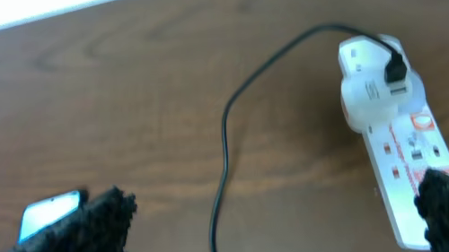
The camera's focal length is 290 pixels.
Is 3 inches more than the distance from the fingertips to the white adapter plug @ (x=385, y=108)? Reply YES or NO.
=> NO.
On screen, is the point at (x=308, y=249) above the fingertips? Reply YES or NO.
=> NO.
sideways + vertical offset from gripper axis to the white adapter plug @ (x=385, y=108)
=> 4.1 inches right, 1.6 inches down.
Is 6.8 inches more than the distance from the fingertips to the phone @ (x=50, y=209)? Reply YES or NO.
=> NO.
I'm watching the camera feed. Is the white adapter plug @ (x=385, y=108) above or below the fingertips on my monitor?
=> Above.
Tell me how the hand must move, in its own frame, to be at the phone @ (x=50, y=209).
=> 9.4 inches left, 6.9 inches down, 6.7 inches forward.
